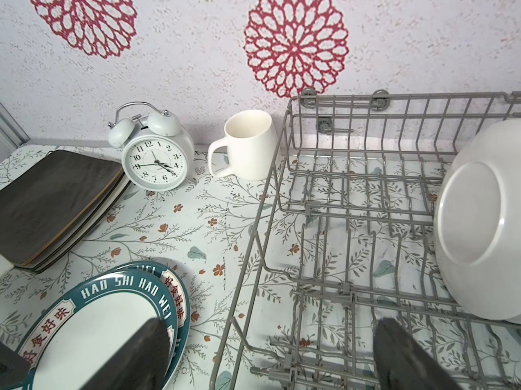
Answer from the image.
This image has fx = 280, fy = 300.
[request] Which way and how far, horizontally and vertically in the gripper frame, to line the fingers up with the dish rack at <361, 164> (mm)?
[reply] 153 mm right; 106 mm down
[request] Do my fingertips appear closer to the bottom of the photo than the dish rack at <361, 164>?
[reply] yes
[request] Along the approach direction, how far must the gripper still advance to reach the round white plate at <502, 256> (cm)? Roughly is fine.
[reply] 12 cm
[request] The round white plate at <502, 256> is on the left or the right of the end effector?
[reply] right
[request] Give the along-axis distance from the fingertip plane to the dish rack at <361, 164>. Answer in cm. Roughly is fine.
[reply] 38 cm
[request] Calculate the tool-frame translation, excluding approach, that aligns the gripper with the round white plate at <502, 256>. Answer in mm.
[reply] 191 mm right; 68 mm down
